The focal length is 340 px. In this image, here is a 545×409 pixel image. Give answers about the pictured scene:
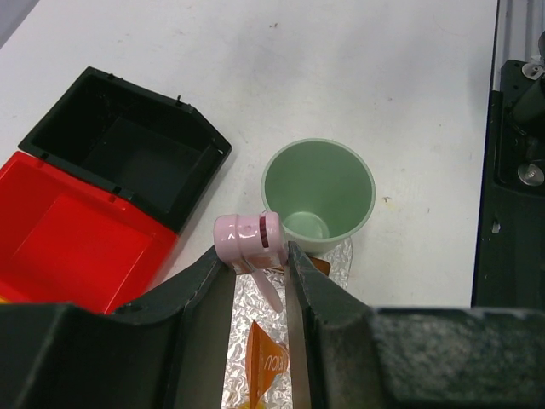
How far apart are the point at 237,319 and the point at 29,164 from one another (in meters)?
0.260

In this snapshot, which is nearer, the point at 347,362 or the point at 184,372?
the point at 347,362

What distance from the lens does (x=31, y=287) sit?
32.0 cm

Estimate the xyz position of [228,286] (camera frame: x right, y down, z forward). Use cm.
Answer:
(-1.6, 2.9, 12.5)

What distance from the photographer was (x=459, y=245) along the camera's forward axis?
0.373m

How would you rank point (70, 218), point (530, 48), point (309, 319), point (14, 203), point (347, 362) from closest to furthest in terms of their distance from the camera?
point (347, 362) → point (309, 319) → point (14, 203) → point (70, 218) → point (530, 48)

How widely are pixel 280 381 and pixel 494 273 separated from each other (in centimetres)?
25.6

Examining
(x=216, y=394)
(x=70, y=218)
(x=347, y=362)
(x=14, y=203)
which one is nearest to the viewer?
(x=347, y=362)

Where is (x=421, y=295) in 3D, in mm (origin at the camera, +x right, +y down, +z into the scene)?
(160, 92, 353)

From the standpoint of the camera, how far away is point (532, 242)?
0.372 m

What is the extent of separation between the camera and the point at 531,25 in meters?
0.492

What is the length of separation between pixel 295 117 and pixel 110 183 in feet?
0.795

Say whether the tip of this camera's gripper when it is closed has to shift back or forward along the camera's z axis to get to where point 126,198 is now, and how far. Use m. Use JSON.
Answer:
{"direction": "forward", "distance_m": 0.165}

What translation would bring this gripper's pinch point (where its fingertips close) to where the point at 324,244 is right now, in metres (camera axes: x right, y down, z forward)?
(0.044, 0.009, 0.095)

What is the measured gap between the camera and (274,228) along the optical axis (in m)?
0.106

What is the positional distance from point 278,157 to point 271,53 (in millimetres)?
282

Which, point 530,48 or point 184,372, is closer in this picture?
point 184,372

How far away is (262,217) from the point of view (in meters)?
0.108

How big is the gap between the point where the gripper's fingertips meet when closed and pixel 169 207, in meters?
0.222

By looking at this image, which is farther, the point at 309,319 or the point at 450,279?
the point at 450,279

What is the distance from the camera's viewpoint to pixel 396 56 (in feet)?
1.562

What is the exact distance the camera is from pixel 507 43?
481mm

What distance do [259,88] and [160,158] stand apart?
0.541ft

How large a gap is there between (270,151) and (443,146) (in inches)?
8.61

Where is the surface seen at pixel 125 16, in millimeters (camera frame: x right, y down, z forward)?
(-227, -299, 517)

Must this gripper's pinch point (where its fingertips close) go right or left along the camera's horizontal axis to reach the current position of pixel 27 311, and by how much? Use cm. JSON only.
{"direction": "left", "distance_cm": 2.0}

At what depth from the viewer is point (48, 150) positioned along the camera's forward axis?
36.1 cm
